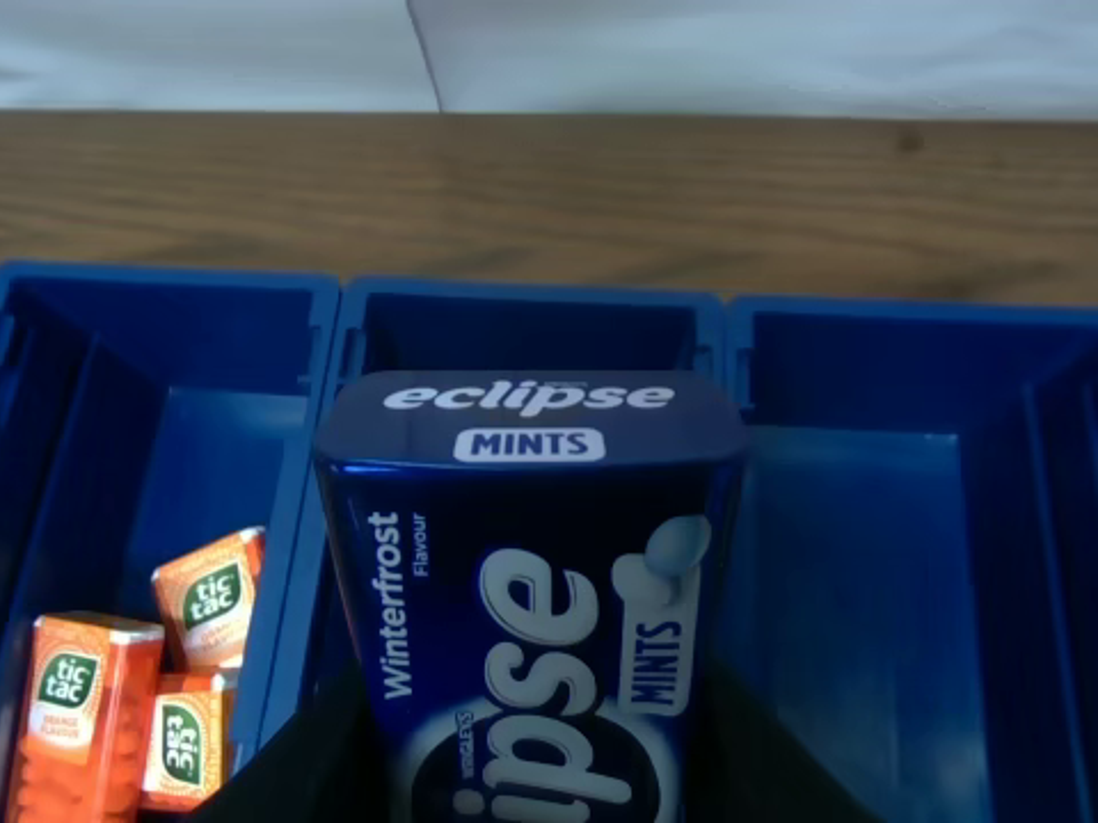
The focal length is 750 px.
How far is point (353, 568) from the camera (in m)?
0.064
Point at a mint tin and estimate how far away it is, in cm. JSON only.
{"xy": [522, 597], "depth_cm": 6.3}
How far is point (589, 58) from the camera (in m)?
0.288
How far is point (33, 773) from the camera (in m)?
0.203
